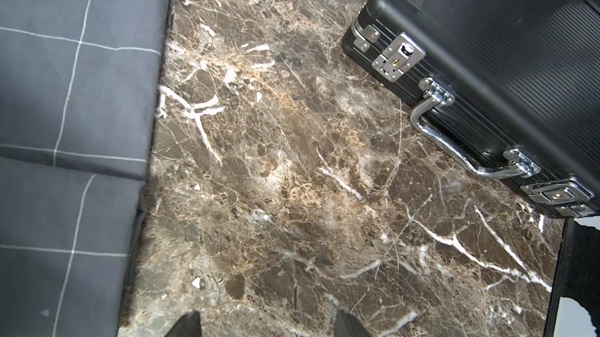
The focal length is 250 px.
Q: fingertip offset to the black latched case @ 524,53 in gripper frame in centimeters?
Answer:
right: 23.9; up: 8.6; forward: 19.2
